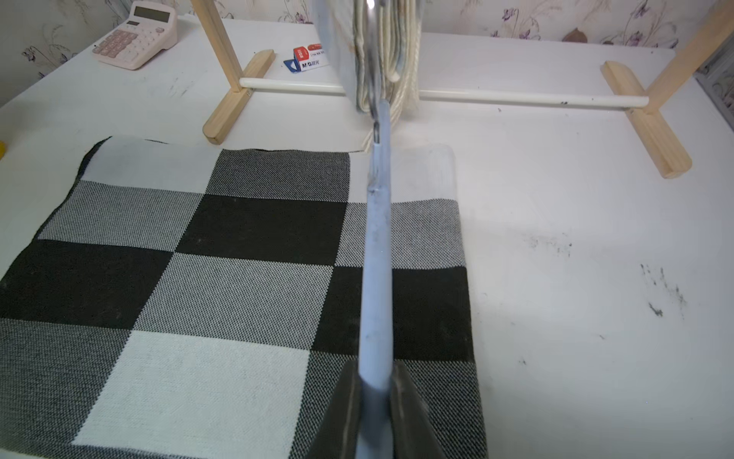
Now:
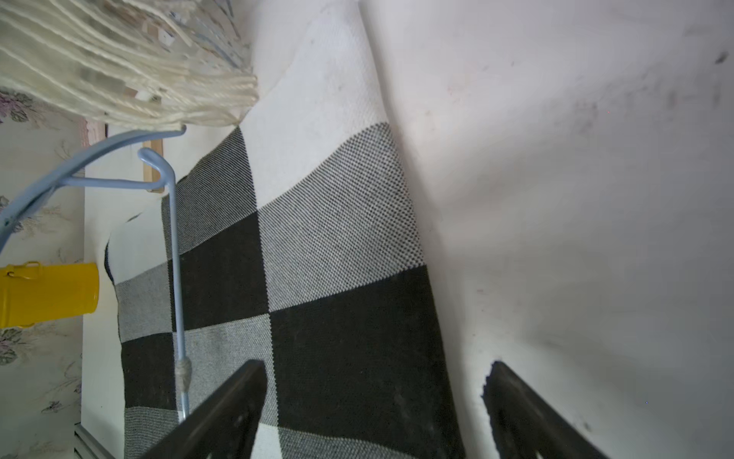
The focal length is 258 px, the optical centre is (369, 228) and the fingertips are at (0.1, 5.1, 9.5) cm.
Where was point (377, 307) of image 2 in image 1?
[434, 281]
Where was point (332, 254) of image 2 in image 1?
[406, 247]
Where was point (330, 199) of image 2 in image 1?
[415, 219]
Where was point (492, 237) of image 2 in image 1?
[494, 272]
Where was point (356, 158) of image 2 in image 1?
[440, 208]
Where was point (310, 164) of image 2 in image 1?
[406, 198]
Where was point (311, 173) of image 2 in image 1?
[404, 202]
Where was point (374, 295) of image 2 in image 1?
[433, 275]
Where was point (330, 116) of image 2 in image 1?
[430, 184]
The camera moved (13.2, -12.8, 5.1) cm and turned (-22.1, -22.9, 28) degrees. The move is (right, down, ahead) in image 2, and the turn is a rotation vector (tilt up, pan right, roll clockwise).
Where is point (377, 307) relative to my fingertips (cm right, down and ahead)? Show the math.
Match in image 1: (434, 281)
Lens distortion: small
With the camera's turn undone = (434, 281) rotated by (22.1, 22.9, -28) degrees = (560, 107)
Disparity in y = 107 − 307 = -200 px
Pixels from centre = 107 − 228 = -121 px
Depth = (focal length × move down − pixels from centre × move ahead) ÷ disparity = (258 × (-12.8) − (-121) × 5.1) ÷ (-200) = (-3302.4 − (-617.1)) ÷ (-200) = -2685.3 ÷ (-200) = 13.4 cm
Right of the camera ≈ 0.5 cm
Down from the camera ≈ 3.8 cm
Offset = (right, down, depth) − fingertips = (0.5, 3.8, 13.4) − (0.1, 5.1, 9.5) = (0.4, -1.3, 3.9) cm
Between the fingers? no
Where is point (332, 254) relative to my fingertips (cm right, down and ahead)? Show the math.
Match in image 1: (406, 247)
Lens distortion: small
With the camera's turn undone = (406, 247) rotated by (22.1, 22.9, -28) degrees = (506, 88)
Disparity in x = 506 − 332 = 174 px
Pixels from centre = 506 − 369 = 137 px
Depth = (focal length × move right − pixels from centre × move ahead) ÷ disparity = (258 × 13.2 − 137 × 5.1) ÷ 174 = (3405.6 − 698.7) ÷ 174 = 2706.9 ÷ 174 = 15.6 cm
Right of the camera = (x − centre x) × depth ÷ focal length = (332 − 369) × 15.6 ÷ 258 = -2.2 cm
Down from the camera = (y − centre y) × depth ÷ focal length = (254 − 228) × 15.6 ÷ 258 = 1.6 cm
Offset = (right, down, depth) − fingertips = (-2.2, 1.6, 15.6) − (0.1, 5.1, 9.5) = (-2.3, -3.5, 6.1) cm
Between the fingers? no
